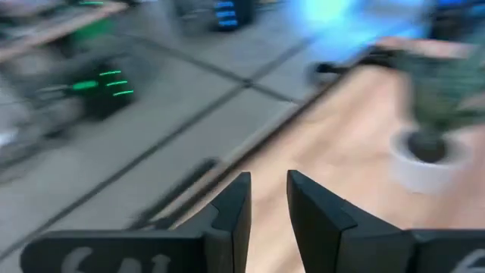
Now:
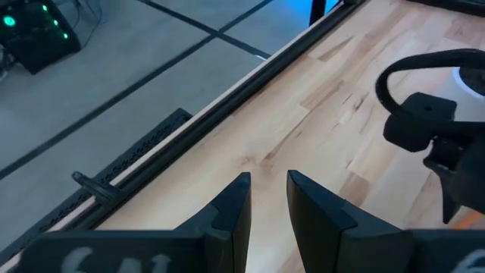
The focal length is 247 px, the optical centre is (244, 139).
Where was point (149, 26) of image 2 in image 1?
[191, 79]
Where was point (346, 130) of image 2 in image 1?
[326, 183]
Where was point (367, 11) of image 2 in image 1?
[357, 82]
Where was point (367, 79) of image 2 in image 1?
[348, 141]
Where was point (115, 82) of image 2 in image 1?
[161, 129]
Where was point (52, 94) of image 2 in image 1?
[111, 140]
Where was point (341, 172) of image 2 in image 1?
hidden
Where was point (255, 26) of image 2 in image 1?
[283, 75]
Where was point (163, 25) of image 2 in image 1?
[203, 78]
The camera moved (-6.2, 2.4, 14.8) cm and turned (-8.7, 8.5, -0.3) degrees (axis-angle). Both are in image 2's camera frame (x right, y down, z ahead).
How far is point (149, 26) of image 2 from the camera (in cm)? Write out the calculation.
In image 1: (191, 79)
Lens distortion: small
Corrected for the turn = (191, 79) rotated by (8.7, -8.5, 0.3) degrees = (148, 33)
Shift in y = 33 − 26 = 7 px, too small to triangulate
Depth by eye ≈ 244.4 cm
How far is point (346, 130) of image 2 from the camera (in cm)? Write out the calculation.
In image 1: (326, 183)
Lens distortion: small
Corrected for the turn = (326, 183) rotated by (8.7, -8.5, 0.3) degrees = (286, 144)
Shift in x = 286 − 346 = -60 px
Pixels from centre = 286 − 244 = 42 px
Depth = (focal length × move right − pixels from centre × move ahead) ÷ shift = (247 × (-6.2) − 42 × 14.8) ÷ (-60) = (-1531.4 − 621.6) ÷ (-60) = -2153 ÷ (-60) = 35.9 cm
